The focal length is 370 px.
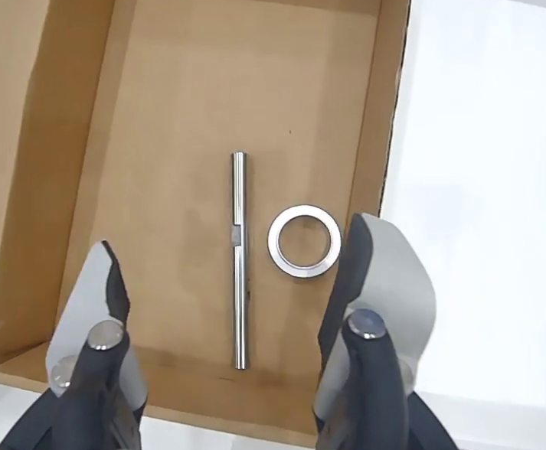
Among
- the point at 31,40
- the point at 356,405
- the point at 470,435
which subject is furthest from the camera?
the point at 470,435

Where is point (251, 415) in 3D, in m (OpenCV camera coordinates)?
(-0.014, 0.114, 0.220)

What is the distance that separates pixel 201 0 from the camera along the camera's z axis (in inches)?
11.14

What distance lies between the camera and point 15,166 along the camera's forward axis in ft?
0.693

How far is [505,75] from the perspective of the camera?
28.3 cm

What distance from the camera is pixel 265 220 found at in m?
0.273

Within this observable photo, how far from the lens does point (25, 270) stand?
0.747 feet

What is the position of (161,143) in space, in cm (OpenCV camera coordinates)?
(-8.8, -6.1, 27.8)

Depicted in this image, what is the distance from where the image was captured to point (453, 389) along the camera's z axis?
0.895ft

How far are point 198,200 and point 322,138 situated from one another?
10.4 cm

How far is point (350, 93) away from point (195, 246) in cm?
16.3

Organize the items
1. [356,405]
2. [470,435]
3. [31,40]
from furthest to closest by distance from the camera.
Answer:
1. [470,435]
2. [31,40]
3. [356,405]

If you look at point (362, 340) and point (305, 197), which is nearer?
point (362, 340)

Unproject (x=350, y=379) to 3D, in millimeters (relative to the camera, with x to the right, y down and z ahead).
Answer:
(16, 34, 81)

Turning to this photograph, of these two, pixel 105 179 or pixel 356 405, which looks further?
pixel 105 179

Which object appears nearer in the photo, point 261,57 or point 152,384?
point 152,384

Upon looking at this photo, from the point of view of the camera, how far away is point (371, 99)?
0.262 m

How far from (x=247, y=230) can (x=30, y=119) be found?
15.9 centimetres

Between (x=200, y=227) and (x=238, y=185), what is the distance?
1.73 inches

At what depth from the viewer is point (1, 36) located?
0.760 feet

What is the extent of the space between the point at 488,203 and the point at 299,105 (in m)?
0.157

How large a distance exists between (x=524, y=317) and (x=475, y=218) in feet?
0.259

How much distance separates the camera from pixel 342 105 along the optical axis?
27.5 cm
